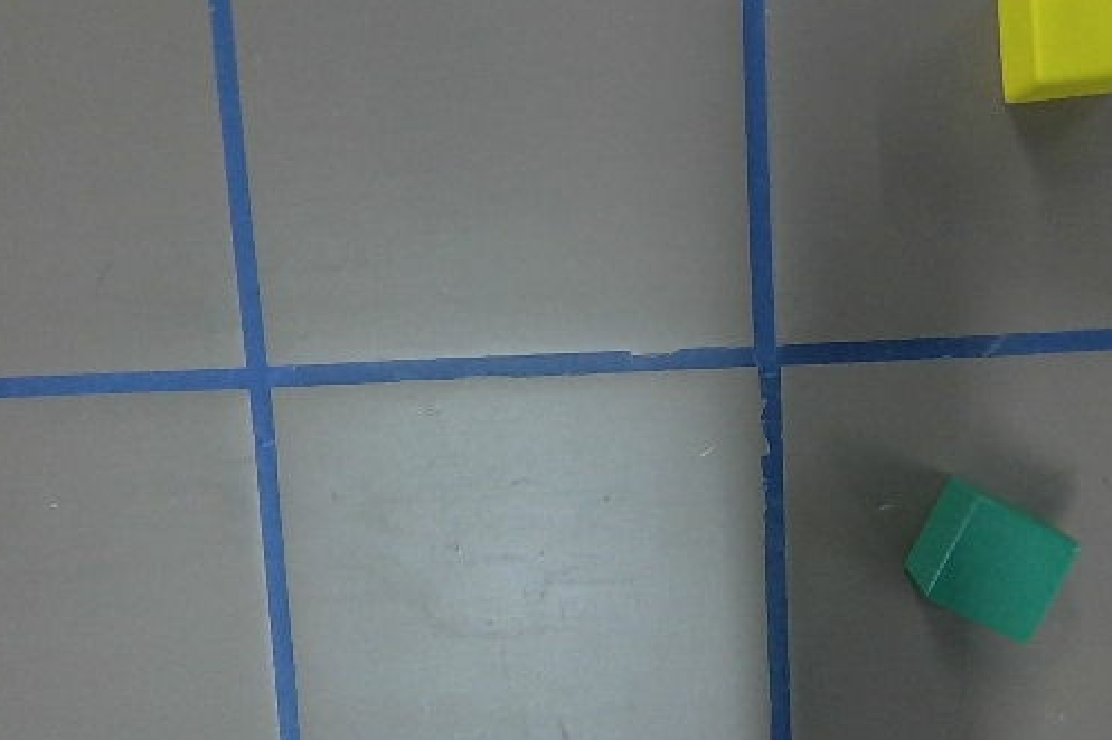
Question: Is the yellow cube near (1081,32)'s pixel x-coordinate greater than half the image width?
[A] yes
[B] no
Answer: A

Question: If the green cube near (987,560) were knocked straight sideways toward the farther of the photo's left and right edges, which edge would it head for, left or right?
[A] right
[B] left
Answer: B

